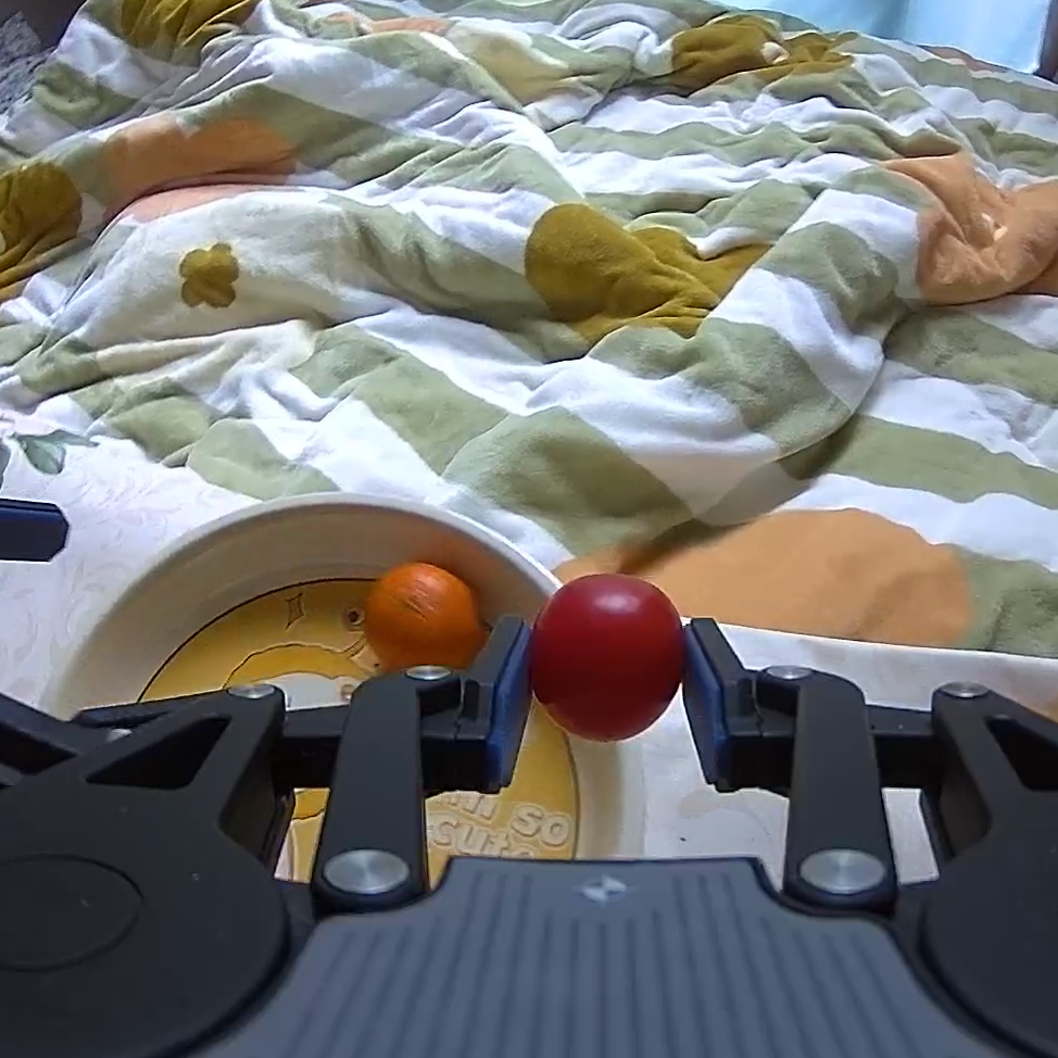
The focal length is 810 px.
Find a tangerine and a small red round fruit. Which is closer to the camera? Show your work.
Tangerine: pixel (424, 618), depth ≈ 22.9 cm
Small red round fruit: pixel (604, 642), depth ≈ 12.5 cm
Comparison: 12.5 < 22.9
Answer: small red round fruit
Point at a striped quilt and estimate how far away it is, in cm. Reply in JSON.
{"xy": [858, 338], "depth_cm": 56.2}
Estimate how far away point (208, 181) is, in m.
0.75
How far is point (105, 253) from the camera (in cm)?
68.5
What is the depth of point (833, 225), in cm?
58.7
